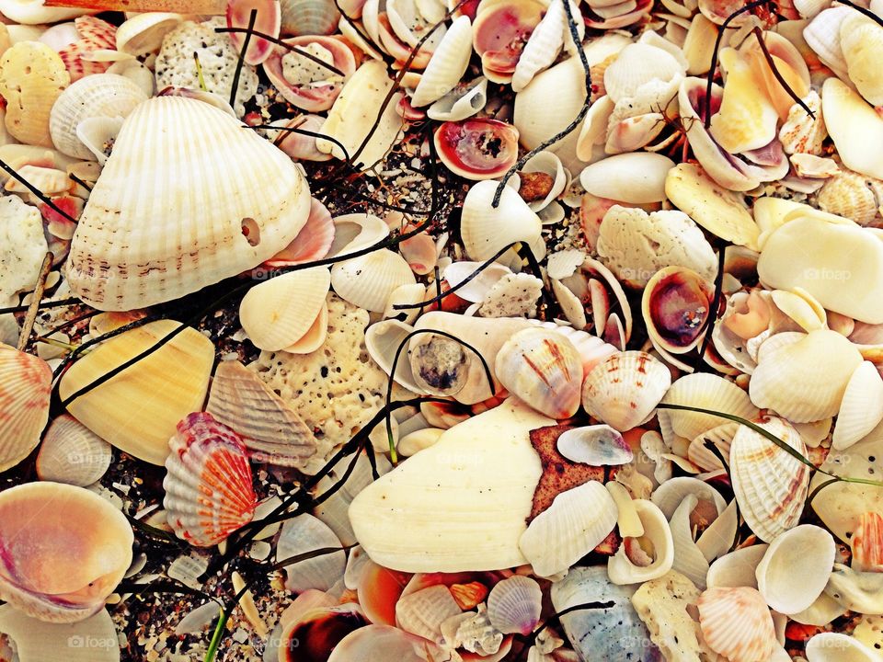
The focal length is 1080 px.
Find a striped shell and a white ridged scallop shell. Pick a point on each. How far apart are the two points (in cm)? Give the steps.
Striped shell: at (207, 482), depth ≈ 21.7 cm
White ridged scallop shell: at (183, 207), depth ≈ 22.1 cm
Difference in the image plane ≈ 5.6 cm
Depth difference = 22.1 - 21.7 = 0.4 cm
Total distance = sqrt(difference in the image plane^2 + depth difference^2) = sqrt(5.6^2 + 0.4^2) = 5.6 cm
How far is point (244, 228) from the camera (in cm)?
22.8
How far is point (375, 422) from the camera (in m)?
0.226
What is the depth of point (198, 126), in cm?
22.3
